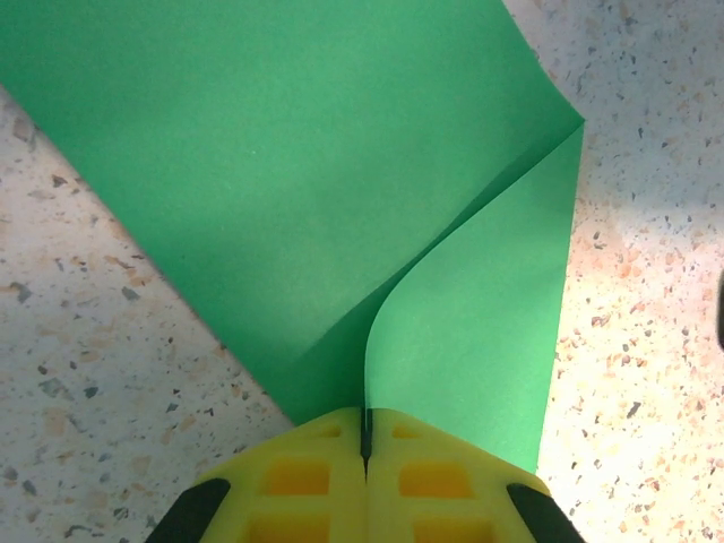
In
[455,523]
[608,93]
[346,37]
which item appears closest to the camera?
[455,523]

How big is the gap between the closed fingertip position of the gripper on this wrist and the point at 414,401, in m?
0.013

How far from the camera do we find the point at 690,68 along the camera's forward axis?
120 millimetres

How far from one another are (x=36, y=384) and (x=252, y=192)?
0.052 metres

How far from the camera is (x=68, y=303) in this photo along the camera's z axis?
0.078 metres

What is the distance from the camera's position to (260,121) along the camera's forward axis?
0.086m

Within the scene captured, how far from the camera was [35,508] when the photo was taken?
7.8 centimetres

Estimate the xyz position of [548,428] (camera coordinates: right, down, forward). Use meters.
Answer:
(0.048, 0.040, 0.112)

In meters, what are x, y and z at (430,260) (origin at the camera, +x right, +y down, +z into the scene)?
(0.015, -0.002, 0.097)

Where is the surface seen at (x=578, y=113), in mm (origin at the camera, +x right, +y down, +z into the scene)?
(54, -39, 109)

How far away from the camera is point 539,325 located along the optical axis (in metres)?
0.107

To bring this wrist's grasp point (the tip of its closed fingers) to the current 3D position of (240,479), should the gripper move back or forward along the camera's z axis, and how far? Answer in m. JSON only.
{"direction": "back", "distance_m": 0.030}

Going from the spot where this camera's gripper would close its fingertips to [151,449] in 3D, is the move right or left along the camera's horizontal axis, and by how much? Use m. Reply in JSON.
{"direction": "left", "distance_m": 0.042}

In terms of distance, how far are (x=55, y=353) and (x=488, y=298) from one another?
88mm

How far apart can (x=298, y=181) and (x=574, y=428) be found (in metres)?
0.094

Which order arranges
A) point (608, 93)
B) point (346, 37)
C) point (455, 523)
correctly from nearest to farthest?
point (455, 523) → point (346, 37) → point (608, 93)

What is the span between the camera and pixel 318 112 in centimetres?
9.0

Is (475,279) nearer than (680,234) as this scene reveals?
Yes

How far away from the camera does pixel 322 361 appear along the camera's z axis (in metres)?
0.092

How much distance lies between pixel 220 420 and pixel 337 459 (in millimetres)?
31

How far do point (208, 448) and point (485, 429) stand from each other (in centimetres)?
6.2

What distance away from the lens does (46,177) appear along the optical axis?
0.250 ft

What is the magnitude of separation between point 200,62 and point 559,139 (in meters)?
0.083

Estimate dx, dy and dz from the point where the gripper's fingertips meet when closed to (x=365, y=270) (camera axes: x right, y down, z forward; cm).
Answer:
(0.0, -3.4, 0.1)

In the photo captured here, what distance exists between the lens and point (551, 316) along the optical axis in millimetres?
108

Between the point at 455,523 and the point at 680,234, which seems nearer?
the point at 455,523

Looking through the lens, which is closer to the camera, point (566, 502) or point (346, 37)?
point (346, 37)
